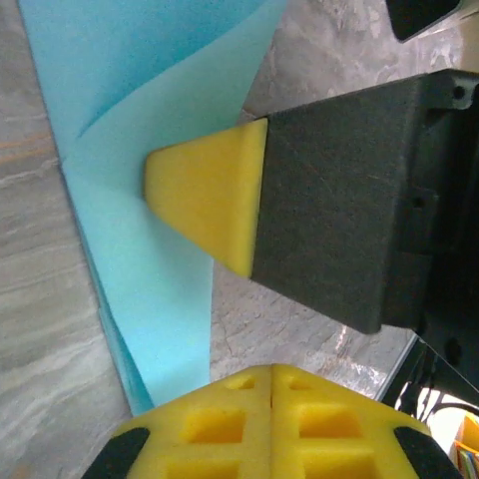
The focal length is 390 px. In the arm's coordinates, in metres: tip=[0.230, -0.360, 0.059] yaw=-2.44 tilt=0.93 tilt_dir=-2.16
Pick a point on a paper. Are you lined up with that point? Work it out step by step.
Paper: at (200, 49)
Going straight down, the gripper lands at: (154, 334)
Offset right in the picture ≈ 0.021 m
Offset up in the picture ≈ 0.085 m
Picture right, in the arm's axes = (cos(yaw), sin(yaw)) = (cos(-2.44), sin(-2.44)) = (-0.764, -0.645)
Picture up, in the arm's axes = (-sin(yaw), cos(yaw)) = (0.645, -0.764)
Move = offset right × picture right + offset up × picture up = 0.021 × (-0.764, -0.645) + 0.085 × (0.645, -0.764) = (0.039, -0.078) m
Goal = tip + move = (0.230, -0.360) + (0.039, -0.078) = (0.269, -0.438) m
Distance to move = √(0.039² + (-0.078)²) = 0.087 m
Lined up (within 0.02 m)? 0.087 ≥ 0.02, so no
